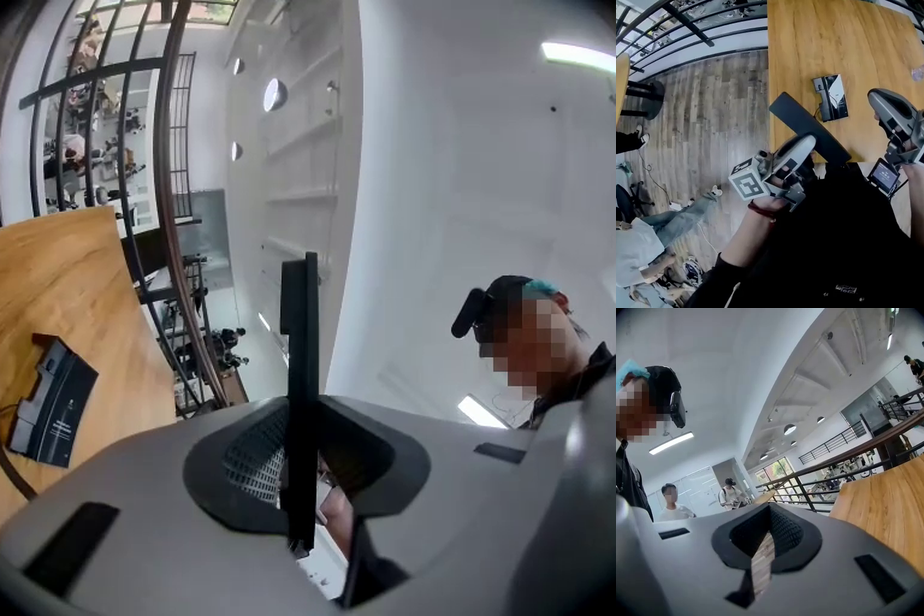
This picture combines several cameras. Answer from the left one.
the point at (409, 214) camera depth (m) ... 1.5
the point at (256, 257) camera depth (m) ... 6.2
the point at (186, 257) camera depth (m) ... 5.2
the point at (460, 384) camera depth (m) ... 1.8
the point at (340, 312) camera depth (m) ... 1.5
the point at (409, 312) camera depth (m) ... 2.2
measured depth of the point at (186, 259) (m) ... 5.1
true distance the point at (256, 257) to the point at (186, 259) (m) ... 2.4
